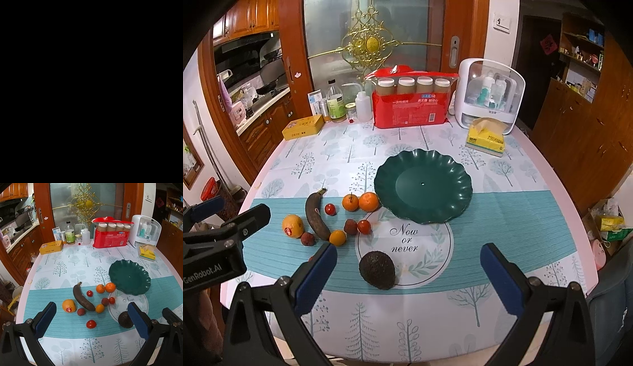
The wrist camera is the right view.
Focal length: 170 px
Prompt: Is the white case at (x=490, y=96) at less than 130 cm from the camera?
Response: Yes

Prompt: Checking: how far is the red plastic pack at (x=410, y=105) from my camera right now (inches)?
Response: 21.7 in

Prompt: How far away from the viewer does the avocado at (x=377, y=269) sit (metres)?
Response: 0.255 m

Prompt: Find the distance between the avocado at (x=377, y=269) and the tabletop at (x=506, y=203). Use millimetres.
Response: 363 mm

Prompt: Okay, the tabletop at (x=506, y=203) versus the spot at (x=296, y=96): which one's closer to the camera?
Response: The tabletop at (x=506, y=203)

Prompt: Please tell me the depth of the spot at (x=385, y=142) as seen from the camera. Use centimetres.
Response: 56.7 cm

